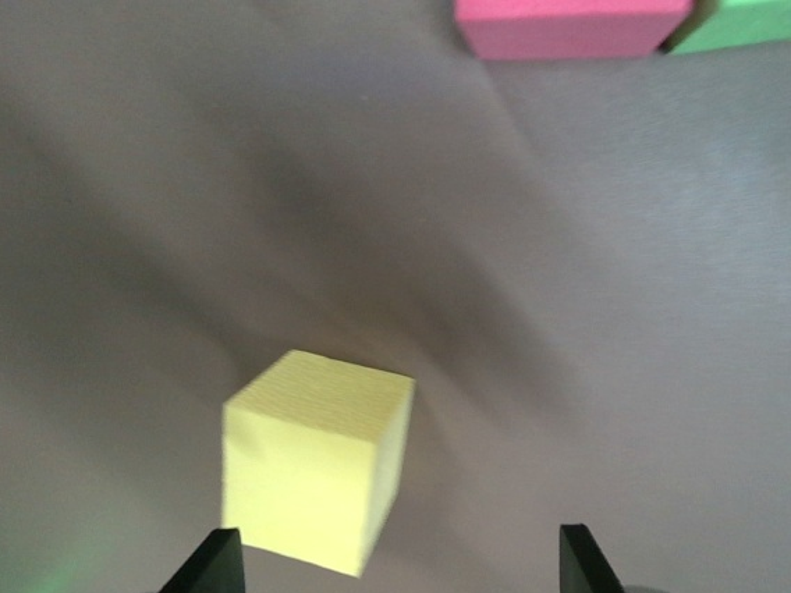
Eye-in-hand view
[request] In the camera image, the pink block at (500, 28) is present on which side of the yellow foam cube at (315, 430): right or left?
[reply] right
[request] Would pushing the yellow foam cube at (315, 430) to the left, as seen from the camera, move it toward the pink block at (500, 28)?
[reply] no
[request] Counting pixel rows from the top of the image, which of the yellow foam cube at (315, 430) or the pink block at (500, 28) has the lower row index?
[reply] the pink block
